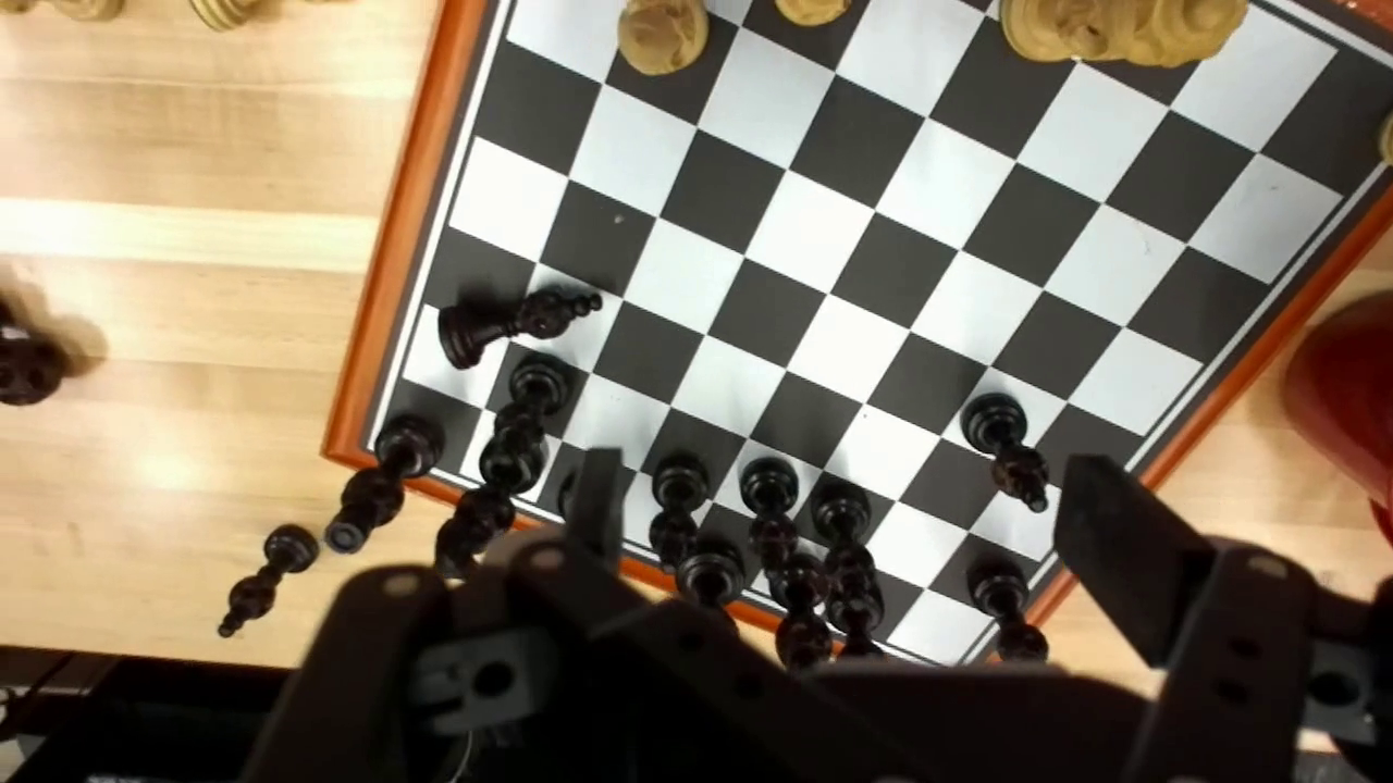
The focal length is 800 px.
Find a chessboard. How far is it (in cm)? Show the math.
Position in the image: (887, 221)
Opposite edges: (355, 332), (1294, 332)
Size in pixels = 1294 − 355 = 939 px
True size ≈ 41.1 cm
Distance = focal length × true size / size in pixels = 800 × 41.1 / 939 = 35.0 cm
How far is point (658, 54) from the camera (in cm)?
23.9
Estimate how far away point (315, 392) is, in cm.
39.8
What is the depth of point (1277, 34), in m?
0.286
